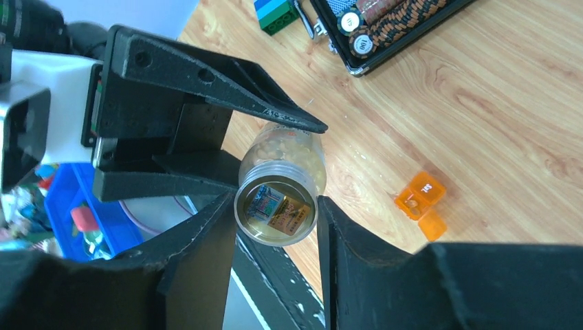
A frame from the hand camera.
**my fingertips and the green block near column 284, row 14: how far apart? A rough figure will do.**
Roughly 18 inches

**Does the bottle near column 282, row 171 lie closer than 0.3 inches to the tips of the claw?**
No

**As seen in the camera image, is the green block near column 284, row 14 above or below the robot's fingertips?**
Above

